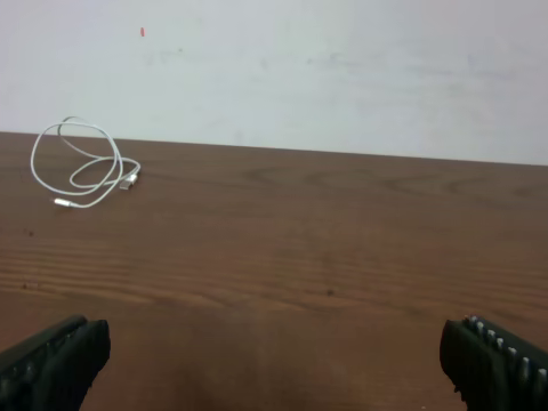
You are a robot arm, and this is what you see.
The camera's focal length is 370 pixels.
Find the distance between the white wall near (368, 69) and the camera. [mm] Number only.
548

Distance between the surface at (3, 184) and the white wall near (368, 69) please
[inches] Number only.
20.4

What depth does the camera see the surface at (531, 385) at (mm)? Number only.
69

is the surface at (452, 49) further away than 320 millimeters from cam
yes

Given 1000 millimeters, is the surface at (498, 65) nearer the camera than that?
yes

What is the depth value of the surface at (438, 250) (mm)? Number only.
407

